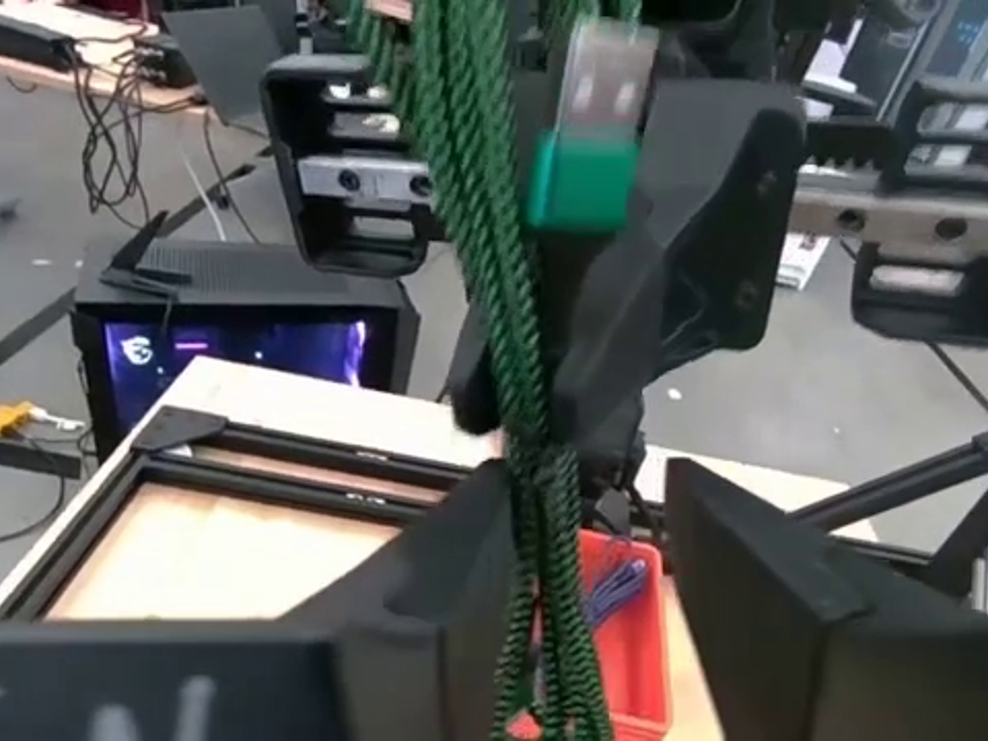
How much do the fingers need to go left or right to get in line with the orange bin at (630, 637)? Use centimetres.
right: 6
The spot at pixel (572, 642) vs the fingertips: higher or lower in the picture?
lower
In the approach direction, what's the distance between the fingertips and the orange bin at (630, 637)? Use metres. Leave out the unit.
0.31
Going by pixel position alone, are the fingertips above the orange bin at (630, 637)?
yes
